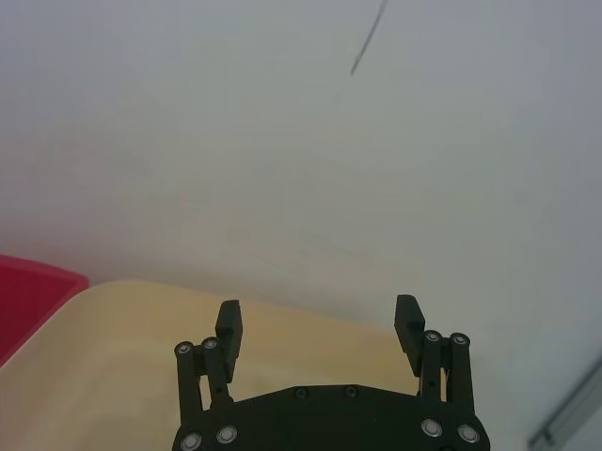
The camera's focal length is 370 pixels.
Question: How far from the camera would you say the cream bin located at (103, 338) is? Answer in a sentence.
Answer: The depth at the cream bin located at (103, 338) is 35.3 cm.

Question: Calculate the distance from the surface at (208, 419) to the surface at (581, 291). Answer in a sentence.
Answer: The vector from the surface at (208, 419) to the surface at (581, 291) has a length of 47.2 cm.

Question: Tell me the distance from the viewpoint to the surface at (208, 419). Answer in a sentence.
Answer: The range from the camera to the surface at (208, 419) is 10.3 cm.

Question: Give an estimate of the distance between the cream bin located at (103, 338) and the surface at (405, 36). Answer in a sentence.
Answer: A string stretched from the cream bin located at (103, 338) to the surface at (405, 36) would measure 38.7 cm.

